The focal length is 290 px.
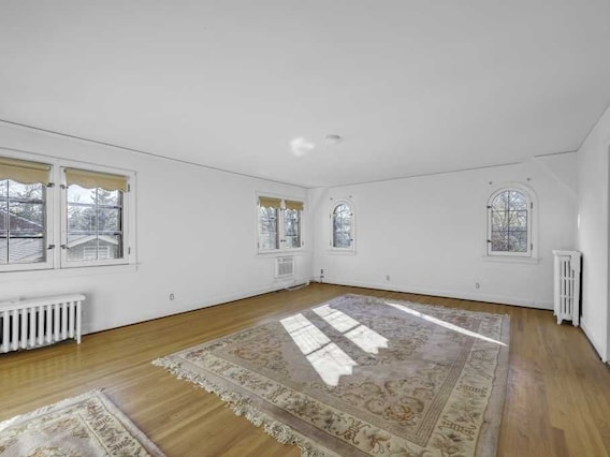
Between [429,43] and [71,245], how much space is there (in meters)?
4.62

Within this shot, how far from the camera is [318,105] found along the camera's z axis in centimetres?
284

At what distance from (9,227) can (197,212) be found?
2.37 meters

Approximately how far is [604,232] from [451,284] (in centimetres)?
299

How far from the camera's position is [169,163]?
4.89 meters

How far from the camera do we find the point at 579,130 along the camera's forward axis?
3516 millimetres

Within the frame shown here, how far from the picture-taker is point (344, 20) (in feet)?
5.62

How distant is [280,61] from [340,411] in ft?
8.63

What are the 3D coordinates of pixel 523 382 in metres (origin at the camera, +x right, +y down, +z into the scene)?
(1.97, 1.38, 2.57)

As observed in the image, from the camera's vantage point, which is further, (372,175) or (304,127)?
(372,175)

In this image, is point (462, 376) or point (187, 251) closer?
point (462, 376)

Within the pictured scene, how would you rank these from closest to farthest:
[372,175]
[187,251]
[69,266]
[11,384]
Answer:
[11,384] < [69,266] < [187,251] < [372,175]

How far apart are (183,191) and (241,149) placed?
1.48 meters

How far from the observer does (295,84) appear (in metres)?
2.43

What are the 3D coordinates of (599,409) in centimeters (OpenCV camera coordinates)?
(224, 137, 216)

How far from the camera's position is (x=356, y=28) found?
5.84ft

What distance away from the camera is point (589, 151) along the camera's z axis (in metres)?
3.68

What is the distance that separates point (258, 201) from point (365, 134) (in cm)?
332

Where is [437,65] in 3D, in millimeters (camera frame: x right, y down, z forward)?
(1002, -1228, 2172)

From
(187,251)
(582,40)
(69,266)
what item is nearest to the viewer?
(582,40)

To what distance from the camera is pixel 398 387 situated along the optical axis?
2.51m

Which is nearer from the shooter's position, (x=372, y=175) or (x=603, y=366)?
(x=603, y=366)

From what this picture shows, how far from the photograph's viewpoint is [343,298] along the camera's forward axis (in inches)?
229
